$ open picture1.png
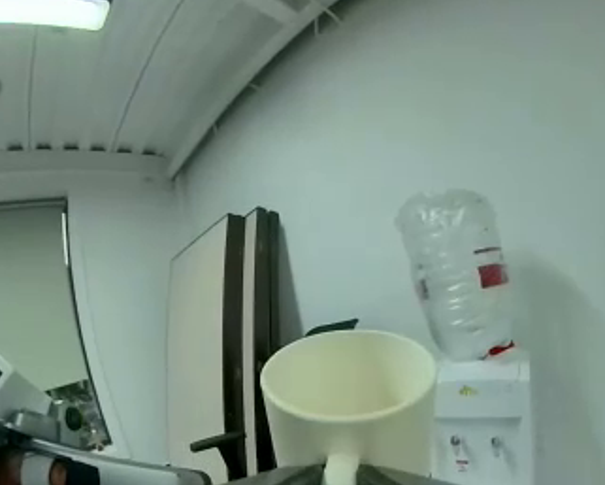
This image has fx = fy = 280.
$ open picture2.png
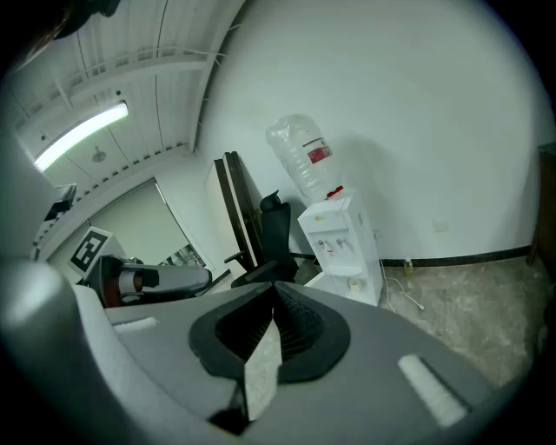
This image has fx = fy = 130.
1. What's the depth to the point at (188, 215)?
228 cm
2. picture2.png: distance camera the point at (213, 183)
168 cm
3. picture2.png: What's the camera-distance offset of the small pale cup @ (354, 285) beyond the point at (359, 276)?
19 cm
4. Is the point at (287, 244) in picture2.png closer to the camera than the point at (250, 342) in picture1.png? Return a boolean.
true
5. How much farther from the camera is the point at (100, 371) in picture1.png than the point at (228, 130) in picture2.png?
43 cm
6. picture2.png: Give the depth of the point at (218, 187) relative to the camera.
154 cm
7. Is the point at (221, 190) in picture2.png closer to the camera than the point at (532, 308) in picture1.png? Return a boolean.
false
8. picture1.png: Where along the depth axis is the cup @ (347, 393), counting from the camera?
13 cm
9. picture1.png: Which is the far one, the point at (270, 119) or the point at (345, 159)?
the point at (270, 119)
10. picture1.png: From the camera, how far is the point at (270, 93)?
199 cm
